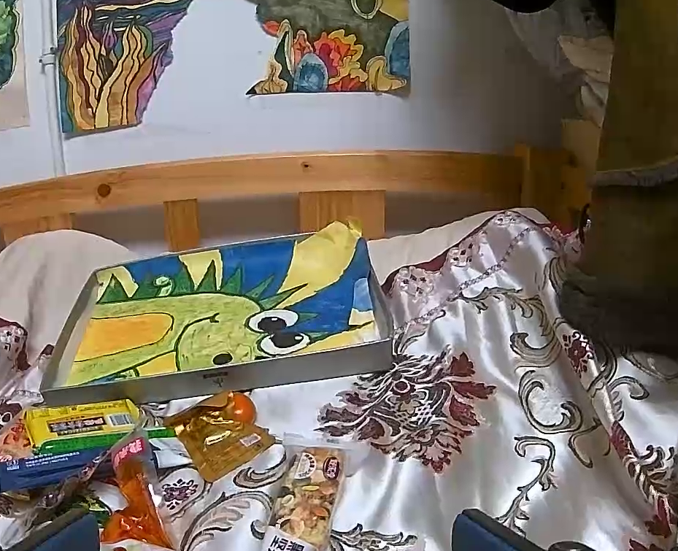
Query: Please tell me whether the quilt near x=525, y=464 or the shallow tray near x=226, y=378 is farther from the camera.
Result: the shallow tray
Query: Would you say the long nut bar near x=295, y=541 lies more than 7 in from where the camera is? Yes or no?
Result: yes
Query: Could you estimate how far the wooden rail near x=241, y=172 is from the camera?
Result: roughly 29.0 in
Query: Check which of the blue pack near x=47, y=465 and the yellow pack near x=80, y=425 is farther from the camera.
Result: the yellow pack
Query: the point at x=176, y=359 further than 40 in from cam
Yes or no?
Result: no
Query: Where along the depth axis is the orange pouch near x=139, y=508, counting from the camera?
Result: roughly 12.2 in
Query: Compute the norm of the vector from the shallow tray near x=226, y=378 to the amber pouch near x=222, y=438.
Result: roughly 3.3 in
